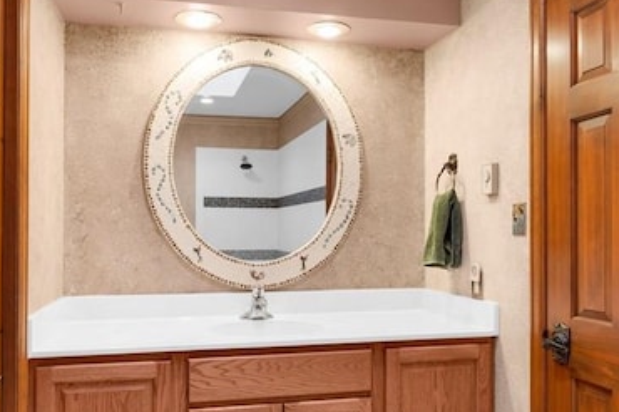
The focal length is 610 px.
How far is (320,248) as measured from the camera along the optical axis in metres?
2.71

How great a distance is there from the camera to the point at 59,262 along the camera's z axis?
2.37m

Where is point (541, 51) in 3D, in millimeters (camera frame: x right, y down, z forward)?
(748, -499, 2007)

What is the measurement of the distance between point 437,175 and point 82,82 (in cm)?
156

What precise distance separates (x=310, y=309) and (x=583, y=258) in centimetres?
121

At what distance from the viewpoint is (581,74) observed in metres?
1.84

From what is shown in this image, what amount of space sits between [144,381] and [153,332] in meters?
0.27

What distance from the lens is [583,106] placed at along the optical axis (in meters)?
1.82

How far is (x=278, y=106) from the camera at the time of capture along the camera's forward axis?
270cm

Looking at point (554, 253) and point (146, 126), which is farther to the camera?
point (146, 126)

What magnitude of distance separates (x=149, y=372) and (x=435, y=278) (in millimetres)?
1355

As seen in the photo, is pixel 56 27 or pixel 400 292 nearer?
pixel 56 27

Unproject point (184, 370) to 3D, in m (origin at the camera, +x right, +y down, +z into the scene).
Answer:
(-0.41, 0.54, 1.98)

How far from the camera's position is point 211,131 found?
2.61 m

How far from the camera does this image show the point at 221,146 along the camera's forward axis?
263cm

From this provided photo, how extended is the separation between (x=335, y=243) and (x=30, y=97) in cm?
138

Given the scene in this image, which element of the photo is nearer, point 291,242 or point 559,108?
point 559,108

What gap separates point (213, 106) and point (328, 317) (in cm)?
103

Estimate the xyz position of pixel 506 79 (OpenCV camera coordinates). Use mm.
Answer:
(702, -450, 2216)

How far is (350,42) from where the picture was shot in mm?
2780

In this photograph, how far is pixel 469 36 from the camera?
2.49 metres

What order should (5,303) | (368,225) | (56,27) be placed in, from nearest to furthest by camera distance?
(5,303)
(56,27)
(368,225)

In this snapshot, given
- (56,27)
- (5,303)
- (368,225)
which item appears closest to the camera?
(5,303)
